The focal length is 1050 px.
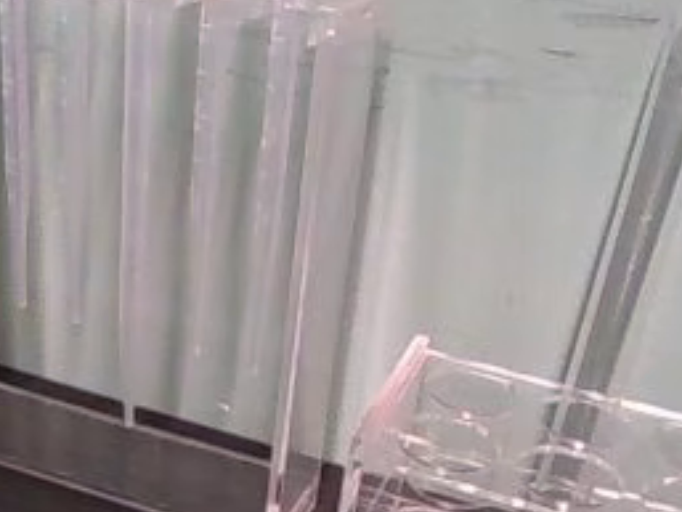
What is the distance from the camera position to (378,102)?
36.1 cm

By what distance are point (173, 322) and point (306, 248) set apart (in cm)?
11.0

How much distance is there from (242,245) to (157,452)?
86 mm

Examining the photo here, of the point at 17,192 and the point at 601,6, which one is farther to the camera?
the point at 17,192

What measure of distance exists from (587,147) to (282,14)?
4.25 inches

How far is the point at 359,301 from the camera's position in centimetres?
38.6

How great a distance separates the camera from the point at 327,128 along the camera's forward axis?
309 millimetres

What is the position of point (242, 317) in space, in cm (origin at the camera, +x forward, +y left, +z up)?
(40.7, 3.9, -2.4)

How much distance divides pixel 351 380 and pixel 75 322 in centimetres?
12.1

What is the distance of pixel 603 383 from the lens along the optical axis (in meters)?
0.365

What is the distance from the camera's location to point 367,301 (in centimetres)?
38.6

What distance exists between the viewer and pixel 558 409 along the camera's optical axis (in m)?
0.364

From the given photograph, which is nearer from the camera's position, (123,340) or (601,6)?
(601,6)

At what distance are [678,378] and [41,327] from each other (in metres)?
0.253

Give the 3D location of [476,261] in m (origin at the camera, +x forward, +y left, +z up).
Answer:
(0.367, -0.045, -0.003)

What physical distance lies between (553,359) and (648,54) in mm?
103

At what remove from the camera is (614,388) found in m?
0.364

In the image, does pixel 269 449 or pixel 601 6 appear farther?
pixel 269 449

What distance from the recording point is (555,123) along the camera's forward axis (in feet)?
1.132

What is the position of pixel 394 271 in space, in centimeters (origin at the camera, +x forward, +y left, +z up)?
(37.9, -1.8, -0.6)

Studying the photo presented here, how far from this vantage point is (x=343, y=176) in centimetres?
34.2
